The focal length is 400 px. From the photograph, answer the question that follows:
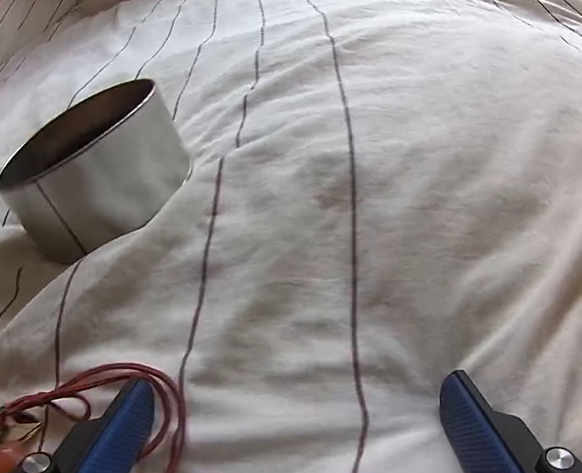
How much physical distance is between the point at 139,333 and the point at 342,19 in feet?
0.999

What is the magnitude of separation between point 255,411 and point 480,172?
119mm

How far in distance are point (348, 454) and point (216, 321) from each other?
0.060 metres

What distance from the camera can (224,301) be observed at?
0.429 feet

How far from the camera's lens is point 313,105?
0.635 ft

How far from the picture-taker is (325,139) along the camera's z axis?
6.48 inches

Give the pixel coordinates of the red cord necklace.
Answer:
(160, 424)

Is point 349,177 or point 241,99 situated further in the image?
point 241,99

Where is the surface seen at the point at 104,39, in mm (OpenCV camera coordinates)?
(-248, -272, 448)

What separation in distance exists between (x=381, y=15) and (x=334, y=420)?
1.154 feet

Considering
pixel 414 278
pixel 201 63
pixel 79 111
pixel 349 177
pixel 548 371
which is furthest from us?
pixel 201 63

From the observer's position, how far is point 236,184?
0.514 feet

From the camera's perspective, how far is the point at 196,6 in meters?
0.464

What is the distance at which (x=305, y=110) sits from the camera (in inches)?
7.48

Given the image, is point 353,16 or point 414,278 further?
point 353,16

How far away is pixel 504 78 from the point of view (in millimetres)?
190

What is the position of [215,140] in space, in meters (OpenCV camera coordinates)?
(-0.039, -0.050, 0.200)

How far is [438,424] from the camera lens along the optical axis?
93 mm
